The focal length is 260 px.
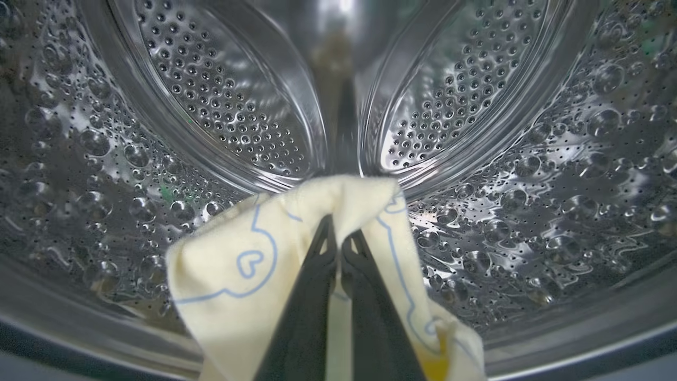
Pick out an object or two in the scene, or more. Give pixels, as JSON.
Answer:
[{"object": "clothes", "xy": [238, 296]}]

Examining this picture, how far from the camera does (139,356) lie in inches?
4.81

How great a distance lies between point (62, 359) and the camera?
97 millimetres

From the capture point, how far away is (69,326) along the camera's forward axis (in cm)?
10.5

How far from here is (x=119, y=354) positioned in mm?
116

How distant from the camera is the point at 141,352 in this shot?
124mm

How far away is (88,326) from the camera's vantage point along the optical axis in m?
0.11
